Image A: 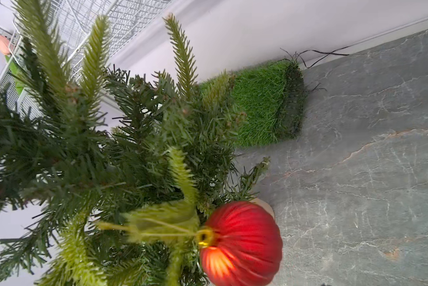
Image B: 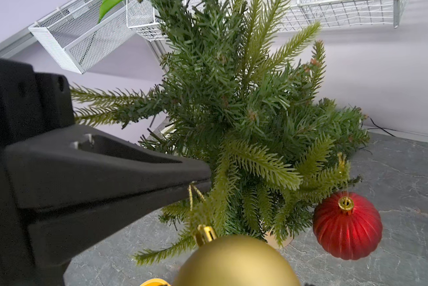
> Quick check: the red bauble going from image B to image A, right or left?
Left.
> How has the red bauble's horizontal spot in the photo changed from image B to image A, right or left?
Left.
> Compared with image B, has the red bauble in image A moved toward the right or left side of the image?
Left.
